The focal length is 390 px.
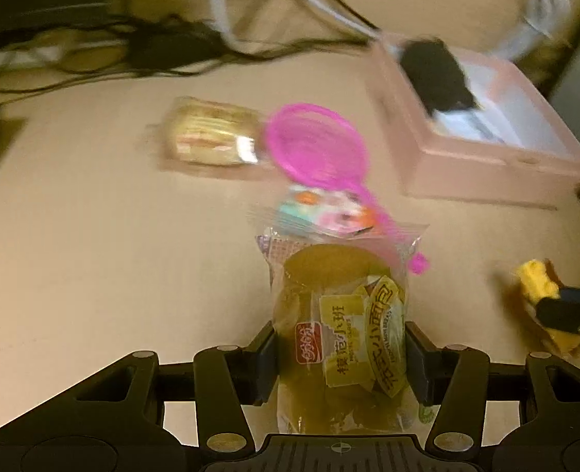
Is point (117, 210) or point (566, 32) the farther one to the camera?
point (566, 32)

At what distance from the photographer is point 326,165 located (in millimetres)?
293

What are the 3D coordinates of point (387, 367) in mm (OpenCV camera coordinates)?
(32, 45, 125)

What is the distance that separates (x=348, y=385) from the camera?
122mm

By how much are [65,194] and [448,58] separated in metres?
0.392

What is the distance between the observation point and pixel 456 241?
0.301 metres

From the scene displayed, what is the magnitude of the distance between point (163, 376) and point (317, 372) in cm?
5.4

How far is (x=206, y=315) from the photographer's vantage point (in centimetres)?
23.3

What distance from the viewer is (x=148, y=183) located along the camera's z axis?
0.288 m

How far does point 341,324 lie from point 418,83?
0.323 meters

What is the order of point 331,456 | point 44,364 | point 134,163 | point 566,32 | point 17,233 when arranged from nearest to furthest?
1. point 331,456
2. point 44,364
3. point 17,233
4. point 134,163
5. point 566,32

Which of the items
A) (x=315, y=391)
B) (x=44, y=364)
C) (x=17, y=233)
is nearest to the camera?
(x=315, y=391)

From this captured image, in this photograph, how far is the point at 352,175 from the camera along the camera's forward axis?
0.290 metres

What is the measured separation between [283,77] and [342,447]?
40.5cm

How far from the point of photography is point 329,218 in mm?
251

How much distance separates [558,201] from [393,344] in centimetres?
33.0

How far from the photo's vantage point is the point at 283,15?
419mm

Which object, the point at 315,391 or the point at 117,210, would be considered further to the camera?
the point at 117,210

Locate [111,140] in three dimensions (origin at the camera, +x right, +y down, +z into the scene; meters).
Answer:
(-0.159, -0.083, 0.310)

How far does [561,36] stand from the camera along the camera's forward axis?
1.303 feet

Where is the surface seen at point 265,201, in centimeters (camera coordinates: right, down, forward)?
(-1.9, -2.6, 29.4)

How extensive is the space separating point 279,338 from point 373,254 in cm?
4.7
